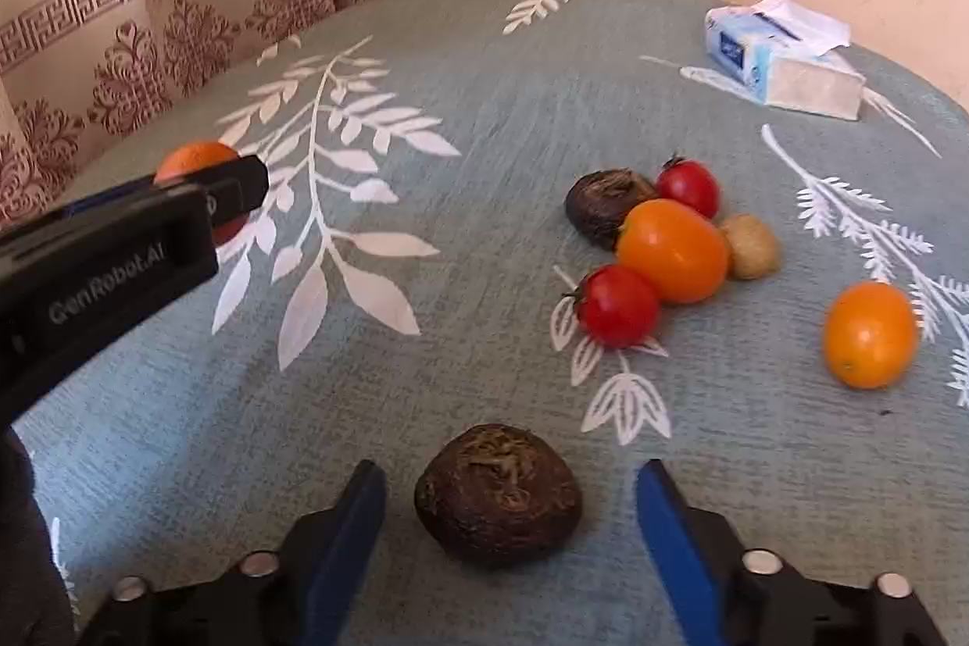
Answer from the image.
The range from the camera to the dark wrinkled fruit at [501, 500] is 10.9 cm.
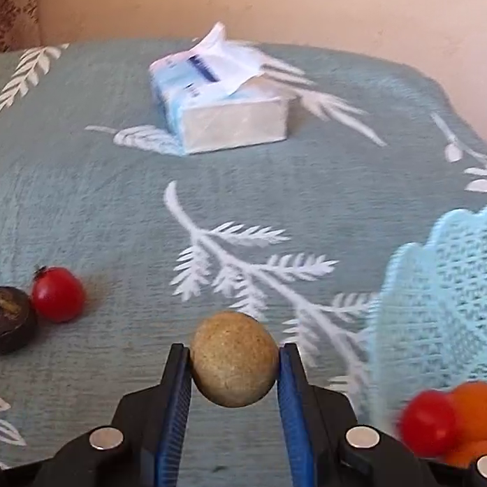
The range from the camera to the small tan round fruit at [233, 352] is 11.2 cm.
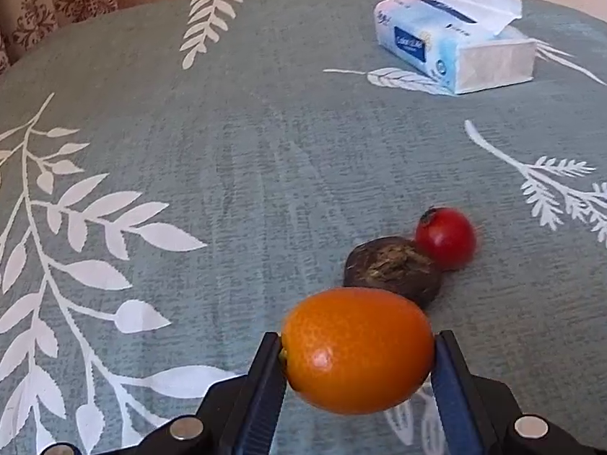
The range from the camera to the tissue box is 33.8 cm.
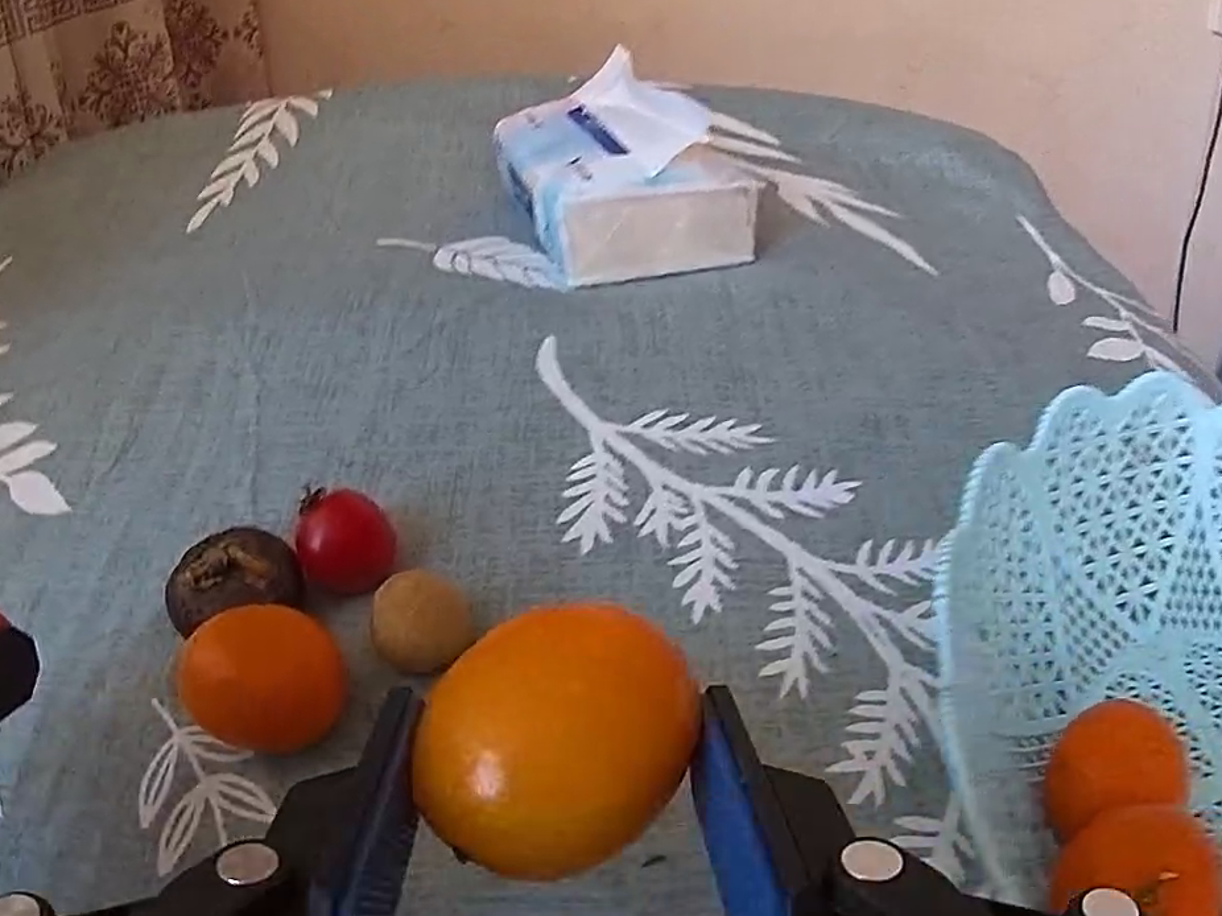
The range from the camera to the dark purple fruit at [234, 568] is 21.0 cm.
